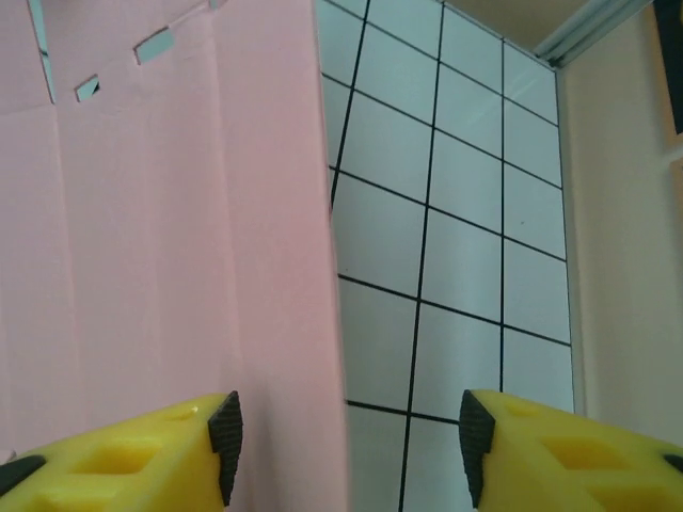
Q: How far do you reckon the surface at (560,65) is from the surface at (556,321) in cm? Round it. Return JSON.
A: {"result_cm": 42}
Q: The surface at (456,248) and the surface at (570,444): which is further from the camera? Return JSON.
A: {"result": "surface at (456,248)"}
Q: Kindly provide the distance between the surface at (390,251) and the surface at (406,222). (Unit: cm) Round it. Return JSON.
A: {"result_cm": 4}
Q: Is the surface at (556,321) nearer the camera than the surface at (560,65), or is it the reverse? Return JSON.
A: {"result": "surface at (556,321)"}
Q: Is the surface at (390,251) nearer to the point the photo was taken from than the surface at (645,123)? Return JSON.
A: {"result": true}
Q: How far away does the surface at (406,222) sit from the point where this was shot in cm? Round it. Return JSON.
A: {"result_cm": 41}
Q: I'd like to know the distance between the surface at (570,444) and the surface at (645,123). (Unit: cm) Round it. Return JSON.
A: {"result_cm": 57}
